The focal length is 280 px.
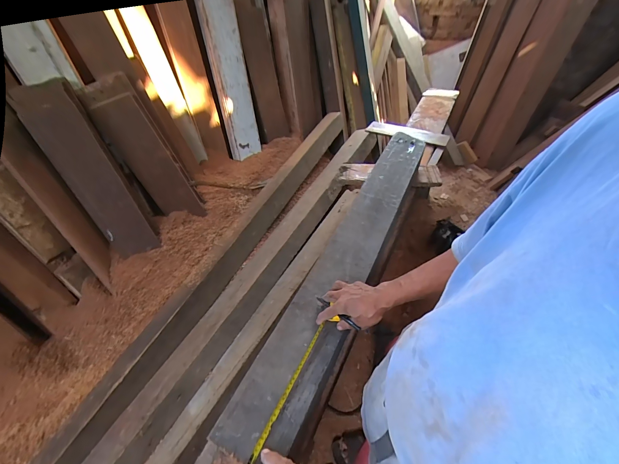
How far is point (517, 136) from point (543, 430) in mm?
2552

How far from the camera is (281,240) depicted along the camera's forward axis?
112.7 cm

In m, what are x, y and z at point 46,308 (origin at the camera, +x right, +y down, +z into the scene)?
(-0.816, 0.237, 0.870)

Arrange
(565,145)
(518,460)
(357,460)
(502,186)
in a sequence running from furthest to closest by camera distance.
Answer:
(502,186) > (357,460) > (565,145) > (518,460)

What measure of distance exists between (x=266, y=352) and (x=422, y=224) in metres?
1.48

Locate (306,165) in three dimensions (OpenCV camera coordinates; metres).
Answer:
(-0.016, -0.324, 1.364)

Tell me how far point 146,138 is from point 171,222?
0.951 feet

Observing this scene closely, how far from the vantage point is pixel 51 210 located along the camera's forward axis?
0.77m

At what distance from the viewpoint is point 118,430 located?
29.22 inches

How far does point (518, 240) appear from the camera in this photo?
26.6 cm

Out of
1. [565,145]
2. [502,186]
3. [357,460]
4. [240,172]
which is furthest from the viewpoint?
[502,186]

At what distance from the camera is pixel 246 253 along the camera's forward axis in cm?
110.2

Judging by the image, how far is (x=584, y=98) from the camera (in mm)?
1843

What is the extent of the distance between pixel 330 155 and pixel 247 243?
0.80 metres

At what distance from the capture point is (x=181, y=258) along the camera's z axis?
100.6cm

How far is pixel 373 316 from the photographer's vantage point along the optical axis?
0.56m

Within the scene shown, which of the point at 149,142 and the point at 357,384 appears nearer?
the point at 149,142

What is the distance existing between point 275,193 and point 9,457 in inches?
42.61

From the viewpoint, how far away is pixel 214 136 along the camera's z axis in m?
1.16

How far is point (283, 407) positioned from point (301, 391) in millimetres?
44

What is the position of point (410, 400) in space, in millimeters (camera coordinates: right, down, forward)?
(127, 212, 352)

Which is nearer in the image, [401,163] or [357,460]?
[357,460]

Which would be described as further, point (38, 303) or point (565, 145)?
point (38, 303)
